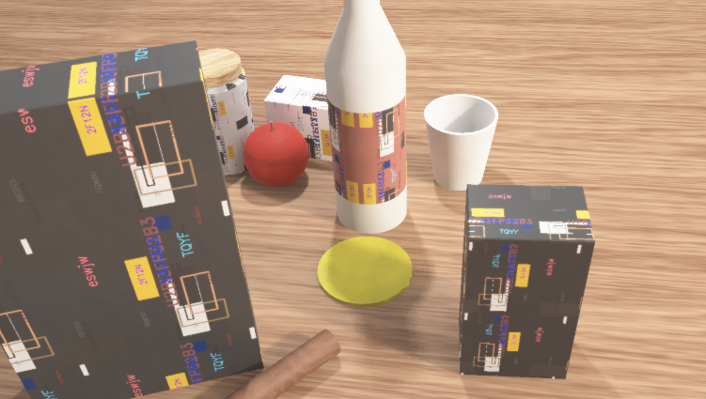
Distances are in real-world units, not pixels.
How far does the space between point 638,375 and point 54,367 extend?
47.9cm

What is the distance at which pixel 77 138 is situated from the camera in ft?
1.523

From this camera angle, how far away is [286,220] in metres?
0.797

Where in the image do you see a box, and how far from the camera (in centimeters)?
(102, 227), 51.1 centimeters

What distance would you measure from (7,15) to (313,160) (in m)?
0.690

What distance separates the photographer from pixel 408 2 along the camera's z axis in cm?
119.5

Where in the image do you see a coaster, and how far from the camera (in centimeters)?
(365, 271), 72.4 centimeters

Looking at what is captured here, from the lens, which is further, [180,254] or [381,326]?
[381,326]

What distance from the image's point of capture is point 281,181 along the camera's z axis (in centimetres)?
81.5

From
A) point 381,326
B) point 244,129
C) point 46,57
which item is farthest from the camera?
point 46,57

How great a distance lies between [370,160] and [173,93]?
0.929 feet

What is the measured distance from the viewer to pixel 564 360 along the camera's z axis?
1.979 ft

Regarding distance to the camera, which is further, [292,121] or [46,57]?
[46,57]

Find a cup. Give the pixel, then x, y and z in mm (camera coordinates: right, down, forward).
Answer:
[460,149], at (113, -52, 773)

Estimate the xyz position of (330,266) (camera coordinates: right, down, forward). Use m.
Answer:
(-0.023, 0.067, 0.733)

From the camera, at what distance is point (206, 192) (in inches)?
20.22

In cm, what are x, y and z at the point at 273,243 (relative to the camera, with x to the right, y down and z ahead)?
(-8.3, 4.6, 76.9)

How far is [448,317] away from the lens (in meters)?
0.678

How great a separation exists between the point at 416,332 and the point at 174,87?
1.079 feet

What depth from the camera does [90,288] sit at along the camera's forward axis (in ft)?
1.778
